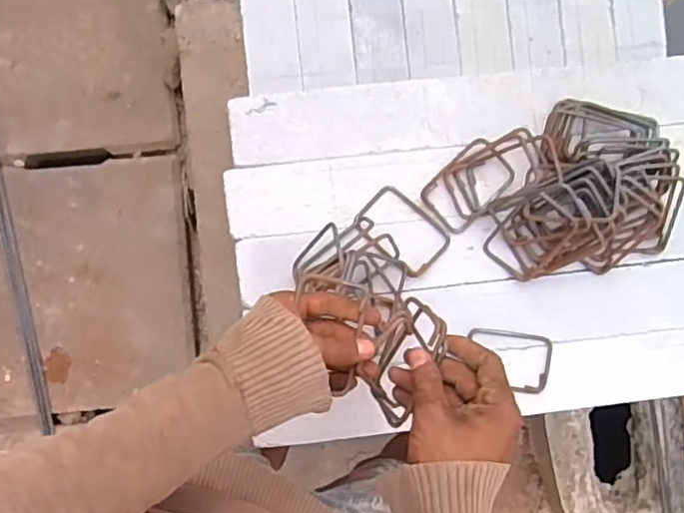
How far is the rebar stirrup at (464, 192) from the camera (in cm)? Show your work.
Edge pixels: (436, 219), (510, 146)
Physical span: about 11.0 cm
Apparent span = sqrt((510 - 436)^2 + (219 - 146)^2) = 104 px
Focal length: about 620 px
Depth = focal length * physical span / apparent span = 620 * 11.0 / 104 = 65.6 cm
